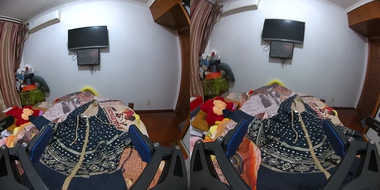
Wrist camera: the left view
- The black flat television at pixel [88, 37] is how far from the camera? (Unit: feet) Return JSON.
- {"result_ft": 4.5}
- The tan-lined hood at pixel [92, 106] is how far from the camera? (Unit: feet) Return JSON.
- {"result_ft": 2.3}
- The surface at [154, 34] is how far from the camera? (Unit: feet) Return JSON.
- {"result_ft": 4.0}
